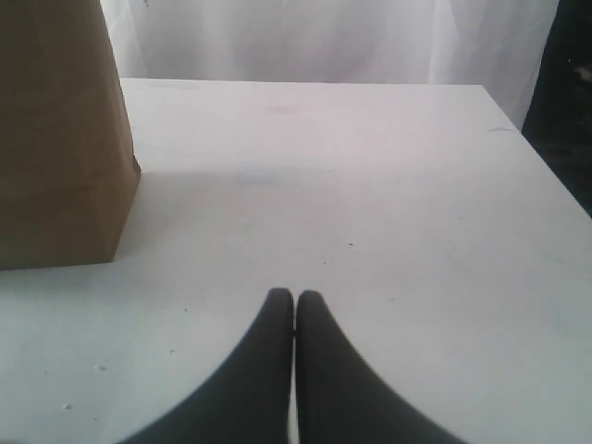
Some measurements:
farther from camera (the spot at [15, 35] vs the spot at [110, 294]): spot at [110, 294]
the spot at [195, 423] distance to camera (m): 0.06
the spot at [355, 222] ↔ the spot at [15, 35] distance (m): 0.29
